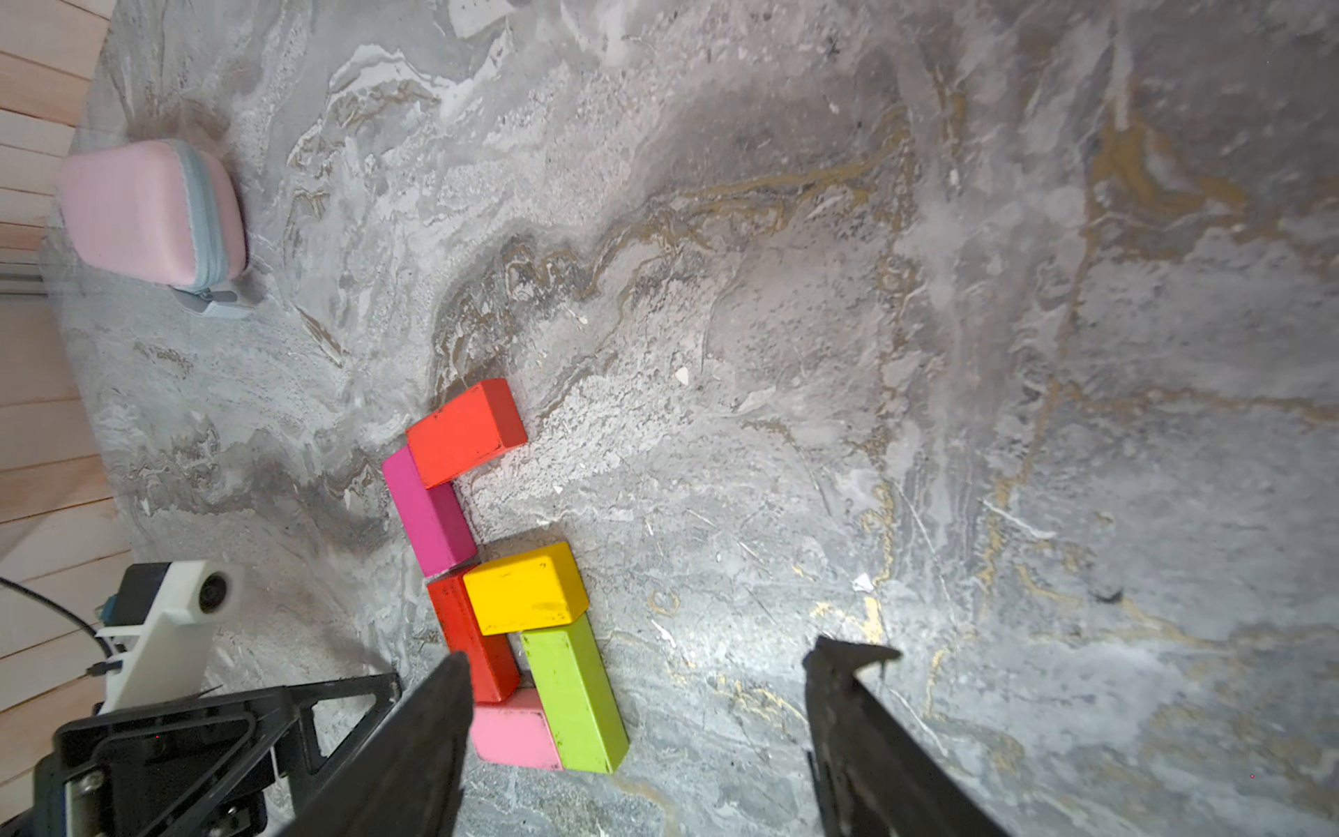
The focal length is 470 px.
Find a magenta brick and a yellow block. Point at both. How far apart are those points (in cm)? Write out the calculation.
Magenta brick: pixel (429, 507), depth ≈ 23.2 cm
Yellow block: pixel (527, 591), depth ≈ 20.8 cm
Gap across the image ≈ 6.2 cm
Depth gap = 23.2 - 20.8 = 2.4 cm
Distance = √(gap across the image² + depth gap²) = √(6.2² + 2.4²) = 6.6 cm
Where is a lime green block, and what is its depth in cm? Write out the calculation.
Position in the image: (583, 716)
Opposite edges: (554, 627), (601, 772)
Span in the image = √((601 - 554)² + (772 - 627)²) = 152 px
True span ≈ 6.2 cm
Depth = focal length × true span / span in the image = 470 × 6.2 / 152 = 19.2 cm
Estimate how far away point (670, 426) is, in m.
0.176
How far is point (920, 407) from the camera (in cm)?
13.5
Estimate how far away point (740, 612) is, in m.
0.175
